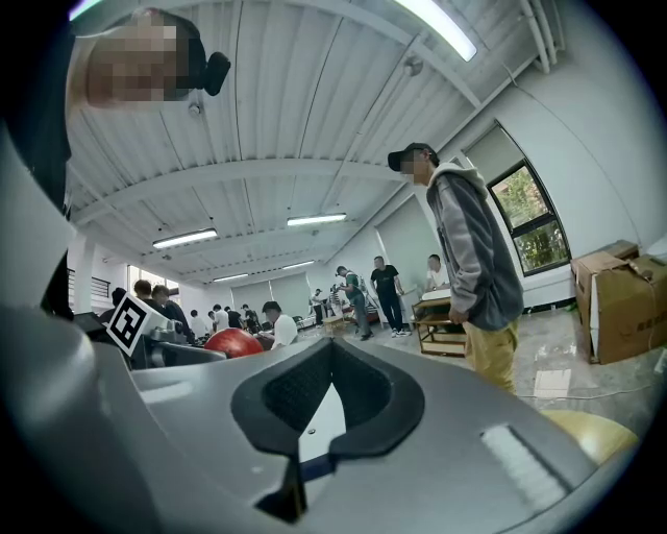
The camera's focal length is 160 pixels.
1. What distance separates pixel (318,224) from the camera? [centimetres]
Roughly 356.0 centimetres.
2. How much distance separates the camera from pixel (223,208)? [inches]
It's roughly 85.4 inches from the lens.
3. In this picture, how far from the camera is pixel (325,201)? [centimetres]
That's 258.1 centimetres.
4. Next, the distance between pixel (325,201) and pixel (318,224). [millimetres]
About 1018 millimetres.
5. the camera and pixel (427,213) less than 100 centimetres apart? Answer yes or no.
No.
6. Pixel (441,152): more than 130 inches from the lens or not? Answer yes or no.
No.
